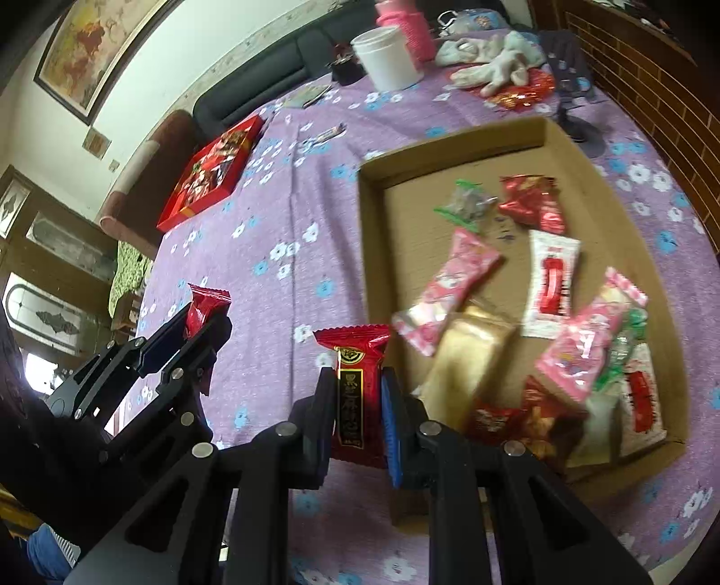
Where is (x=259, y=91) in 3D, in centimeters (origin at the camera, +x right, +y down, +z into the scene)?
(-54.7, -117.4, 113.5)

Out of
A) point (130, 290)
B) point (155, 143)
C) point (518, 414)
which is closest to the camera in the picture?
point (518, 414)

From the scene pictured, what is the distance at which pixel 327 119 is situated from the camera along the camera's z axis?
1.277 ft

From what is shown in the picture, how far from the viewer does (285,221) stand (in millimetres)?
330

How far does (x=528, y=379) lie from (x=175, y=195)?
2.586ft

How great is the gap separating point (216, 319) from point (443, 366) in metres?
0.139

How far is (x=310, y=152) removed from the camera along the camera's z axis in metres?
0.366

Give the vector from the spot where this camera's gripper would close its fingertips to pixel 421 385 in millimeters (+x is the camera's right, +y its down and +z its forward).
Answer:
(43, 21, 53)

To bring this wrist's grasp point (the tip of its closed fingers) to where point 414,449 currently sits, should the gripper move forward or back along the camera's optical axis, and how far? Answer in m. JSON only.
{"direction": "back", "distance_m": 0.055}

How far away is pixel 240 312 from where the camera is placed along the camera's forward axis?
0.310 m

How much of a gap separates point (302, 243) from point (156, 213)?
1439mm

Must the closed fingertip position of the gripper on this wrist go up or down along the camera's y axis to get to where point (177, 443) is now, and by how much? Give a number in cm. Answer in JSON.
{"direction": "down", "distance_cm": 2.1}

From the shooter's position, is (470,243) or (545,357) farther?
(470,243)

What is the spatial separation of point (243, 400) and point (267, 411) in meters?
0.037

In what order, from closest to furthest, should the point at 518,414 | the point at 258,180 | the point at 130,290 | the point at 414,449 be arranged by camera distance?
1. the point at 414,449
2. the point at 518,414
3. the point at 258,180
4. the point at 130,290

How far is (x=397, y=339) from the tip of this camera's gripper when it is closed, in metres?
0.081

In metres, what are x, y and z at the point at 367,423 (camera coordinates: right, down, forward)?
(0.004, 0.050, 0.107)

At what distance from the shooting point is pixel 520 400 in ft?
0.494

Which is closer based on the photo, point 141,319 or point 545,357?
point 545,357

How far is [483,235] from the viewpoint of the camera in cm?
20.5

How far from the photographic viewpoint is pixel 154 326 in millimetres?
412

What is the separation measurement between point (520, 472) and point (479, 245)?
167 millimetres

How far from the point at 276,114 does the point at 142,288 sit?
1.748m

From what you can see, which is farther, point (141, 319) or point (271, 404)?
point (141, 319)

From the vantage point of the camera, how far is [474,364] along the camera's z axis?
15.6 cm

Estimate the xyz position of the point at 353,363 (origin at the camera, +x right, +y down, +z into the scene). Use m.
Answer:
(-0.002, 0.026, 0.116)

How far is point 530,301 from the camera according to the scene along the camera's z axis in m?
0.166
